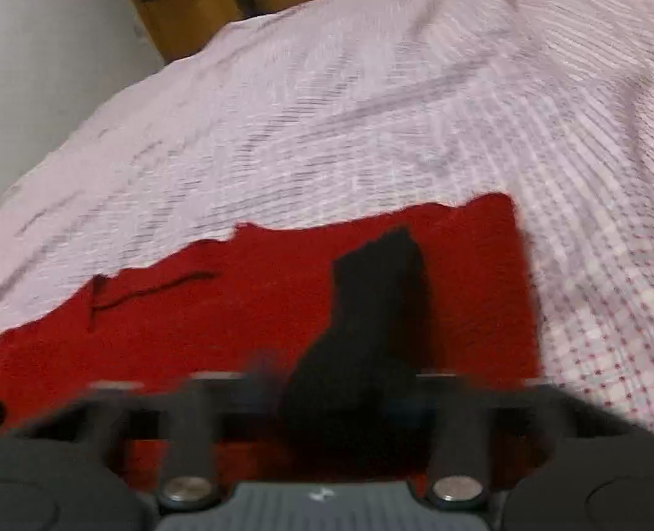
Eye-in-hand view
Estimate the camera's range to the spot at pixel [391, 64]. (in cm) roughly 43.8 centimeters
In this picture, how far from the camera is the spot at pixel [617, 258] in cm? roughly 15.5 centimeters
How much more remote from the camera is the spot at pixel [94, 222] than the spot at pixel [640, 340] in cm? roughly 33.8 centimeters
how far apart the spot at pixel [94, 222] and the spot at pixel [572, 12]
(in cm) roughly 56.3 centimeters
